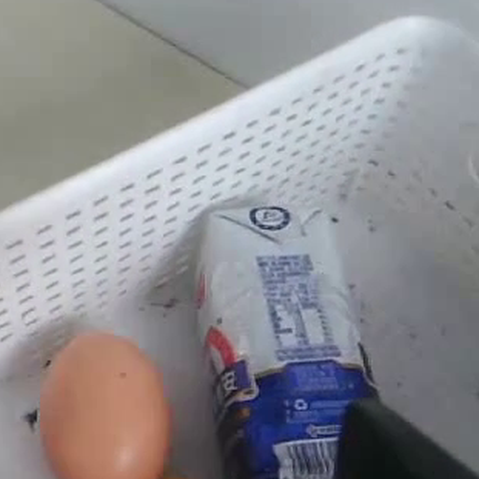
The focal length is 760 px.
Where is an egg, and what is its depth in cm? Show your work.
Pixel: (102, 401)
Edge pixels: (39, 422), (170, 422)
Apparent size = 170 - 39 = 131 px
Real size ≈ 3.9 cm
Distance = focal length × real size / apparent size = 760 × 3.9 / 131 = 22.6 cm
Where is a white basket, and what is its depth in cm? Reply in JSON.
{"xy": [407, 131], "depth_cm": 29.0}
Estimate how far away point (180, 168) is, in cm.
23.8
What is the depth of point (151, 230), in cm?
25.4
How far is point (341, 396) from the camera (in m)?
0.23
